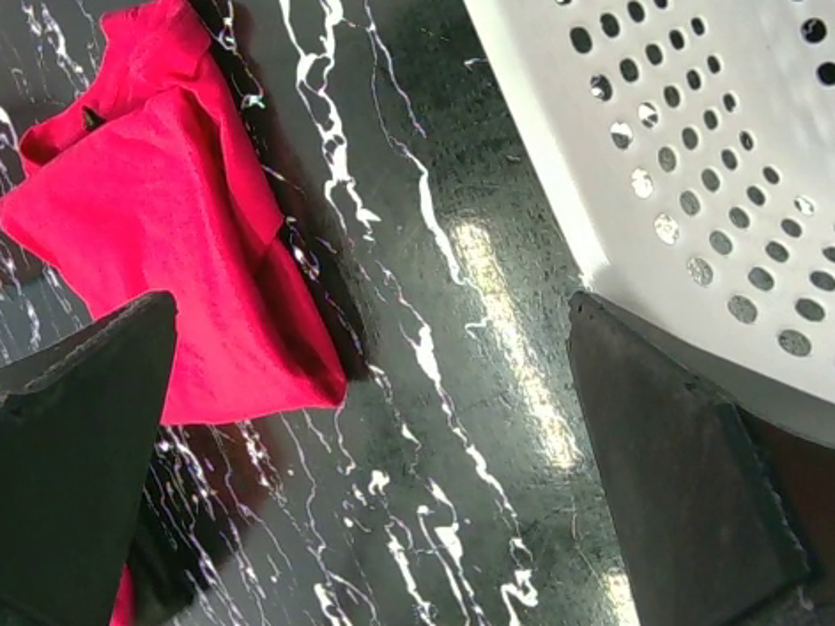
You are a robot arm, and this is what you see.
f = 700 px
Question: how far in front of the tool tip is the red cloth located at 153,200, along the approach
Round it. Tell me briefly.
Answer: Around 17 cm to go.

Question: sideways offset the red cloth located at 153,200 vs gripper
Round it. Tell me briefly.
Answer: 12 cm to the left, more or less.

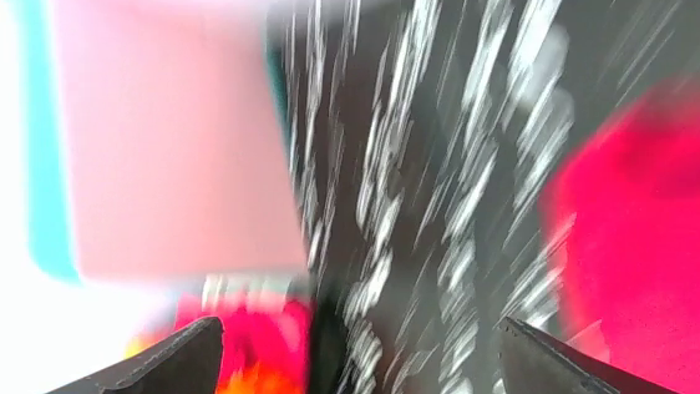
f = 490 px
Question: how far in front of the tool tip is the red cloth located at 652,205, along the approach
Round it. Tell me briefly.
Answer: Around 9 cm to go.

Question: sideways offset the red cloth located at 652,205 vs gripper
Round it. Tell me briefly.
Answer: 14 cm to the right, more or less.

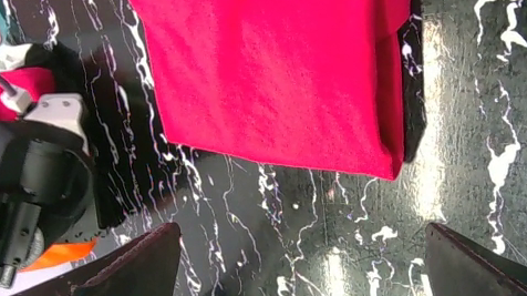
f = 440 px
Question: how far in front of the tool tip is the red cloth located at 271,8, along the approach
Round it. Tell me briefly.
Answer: Around 15 cm to go.

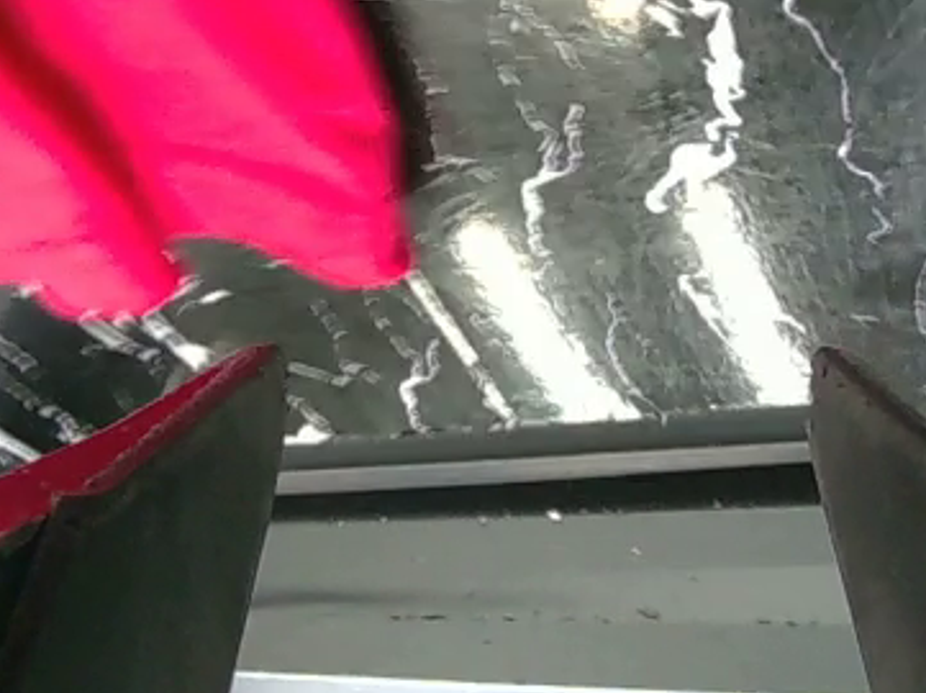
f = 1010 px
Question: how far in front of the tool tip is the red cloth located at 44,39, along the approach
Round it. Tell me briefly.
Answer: Around 7 cm to go.

